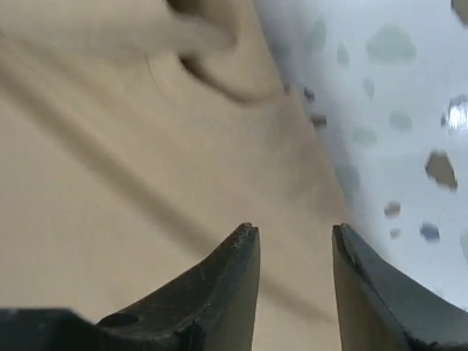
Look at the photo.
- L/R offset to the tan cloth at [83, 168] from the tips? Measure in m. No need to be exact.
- 0.11 metres left
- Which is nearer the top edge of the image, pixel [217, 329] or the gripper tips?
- the gripper tips
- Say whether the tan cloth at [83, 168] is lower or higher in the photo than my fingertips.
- higher
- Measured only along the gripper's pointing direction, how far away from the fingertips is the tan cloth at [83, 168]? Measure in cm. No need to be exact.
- 7 centimetres
